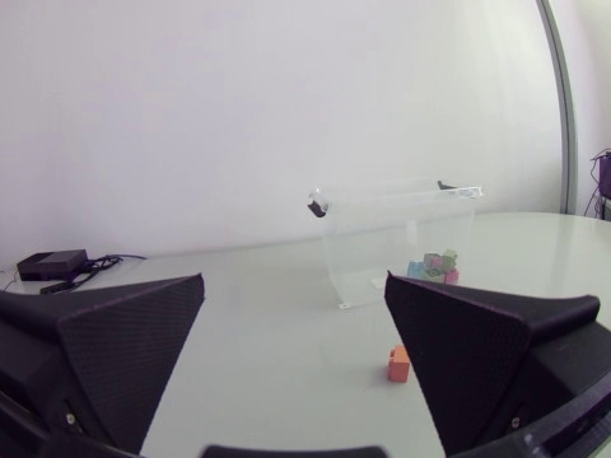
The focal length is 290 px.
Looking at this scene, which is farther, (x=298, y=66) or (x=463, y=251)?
(x=298, y=66)

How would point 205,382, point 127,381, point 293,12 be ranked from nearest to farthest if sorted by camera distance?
1. point 127,381
2. point 205,382
3. point 293,12

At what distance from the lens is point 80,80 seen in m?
0.593

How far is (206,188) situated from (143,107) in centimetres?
30.5

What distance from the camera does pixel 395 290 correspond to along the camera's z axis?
10.0cm

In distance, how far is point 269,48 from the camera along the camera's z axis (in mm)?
683

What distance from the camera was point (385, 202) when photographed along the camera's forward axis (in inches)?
16.31

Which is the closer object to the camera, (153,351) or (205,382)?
(153,351)

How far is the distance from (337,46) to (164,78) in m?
0.506

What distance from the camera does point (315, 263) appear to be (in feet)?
2.157

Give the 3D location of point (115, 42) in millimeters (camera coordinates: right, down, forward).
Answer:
(-567, -547, 586)

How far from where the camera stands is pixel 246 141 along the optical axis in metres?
0.743

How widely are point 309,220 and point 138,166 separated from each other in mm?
523

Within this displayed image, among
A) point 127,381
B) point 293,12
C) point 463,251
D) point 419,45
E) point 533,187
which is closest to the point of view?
point 127,381

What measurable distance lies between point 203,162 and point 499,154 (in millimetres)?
1047

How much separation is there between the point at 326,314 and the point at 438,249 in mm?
219

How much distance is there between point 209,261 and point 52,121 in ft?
2.289

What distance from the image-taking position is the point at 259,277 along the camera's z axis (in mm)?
605

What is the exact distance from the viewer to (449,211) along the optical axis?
43.8 centimetres

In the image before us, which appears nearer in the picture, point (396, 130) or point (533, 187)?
point (396, 130)

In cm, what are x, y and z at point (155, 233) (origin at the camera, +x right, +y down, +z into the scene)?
(-43.4, 1.9, 76.1)

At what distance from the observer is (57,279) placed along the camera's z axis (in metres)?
0.576

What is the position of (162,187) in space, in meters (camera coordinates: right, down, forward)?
(-0.401, -0.111, 0.732)
